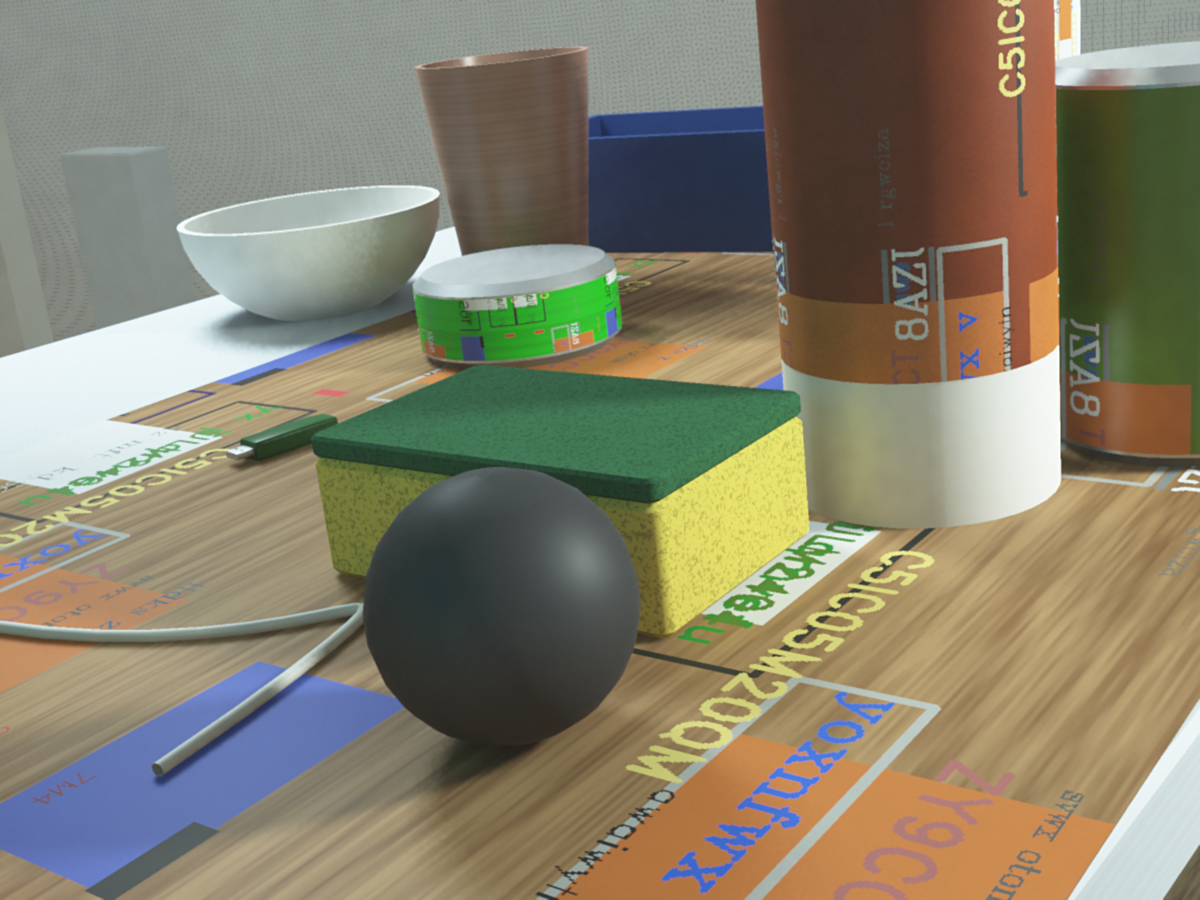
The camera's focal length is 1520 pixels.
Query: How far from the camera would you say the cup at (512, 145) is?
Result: 68.6 cm
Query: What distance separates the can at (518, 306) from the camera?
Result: 59.5 cm
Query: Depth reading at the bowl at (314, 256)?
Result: 69.6 cm
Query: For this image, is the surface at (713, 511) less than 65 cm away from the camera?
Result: yes
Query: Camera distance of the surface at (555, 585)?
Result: 28.7 cm
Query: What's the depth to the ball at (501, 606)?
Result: 28.4 cm
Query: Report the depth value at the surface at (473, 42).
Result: 337.7 cm
